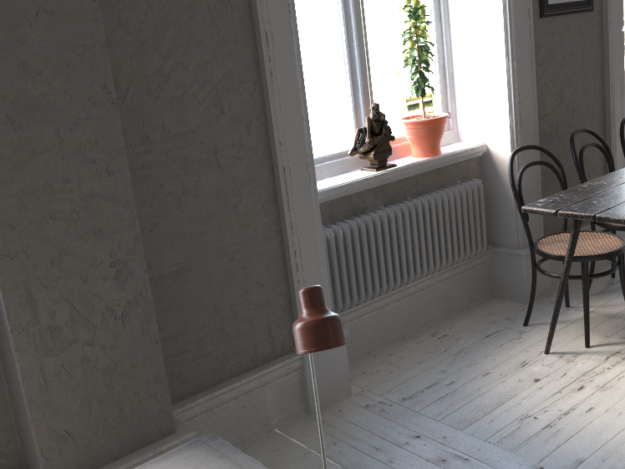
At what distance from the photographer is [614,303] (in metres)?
4.00

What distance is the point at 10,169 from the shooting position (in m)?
2.17

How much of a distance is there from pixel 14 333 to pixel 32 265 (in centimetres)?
21

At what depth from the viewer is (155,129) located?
8.72ft

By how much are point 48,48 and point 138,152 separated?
1.75 feet

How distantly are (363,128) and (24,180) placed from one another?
1844 mm

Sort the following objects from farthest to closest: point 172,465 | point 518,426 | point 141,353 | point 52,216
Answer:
1. point 518,426
2. point 141,353
3. point 52,216
4. point 172,465

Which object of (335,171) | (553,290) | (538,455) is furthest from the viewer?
(553,290)

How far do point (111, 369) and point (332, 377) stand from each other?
1130mm

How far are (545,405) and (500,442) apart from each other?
34 cm

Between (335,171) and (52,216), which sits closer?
(52,216)

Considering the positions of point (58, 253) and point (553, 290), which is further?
point (553, 290)

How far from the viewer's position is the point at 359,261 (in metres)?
3.52

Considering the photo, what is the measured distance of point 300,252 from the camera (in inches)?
122

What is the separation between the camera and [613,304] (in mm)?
3985

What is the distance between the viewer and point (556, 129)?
420 centimetres

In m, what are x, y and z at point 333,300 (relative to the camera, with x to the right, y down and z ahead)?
(0.10, 0.31, 3.51)

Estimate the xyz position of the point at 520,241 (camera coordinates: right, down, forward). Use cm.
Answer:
(116, 4, 409)

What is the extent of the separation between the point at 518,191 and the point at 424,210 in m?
0.47

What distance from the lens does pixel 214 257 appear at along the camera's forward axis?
288 centimetres

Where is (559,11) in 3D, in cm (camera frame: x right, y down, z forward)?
(137, -124, 405)

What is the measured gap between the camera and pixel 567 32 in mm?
4158

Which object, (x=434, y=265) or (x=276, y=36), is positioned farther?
(x=434, y=265)
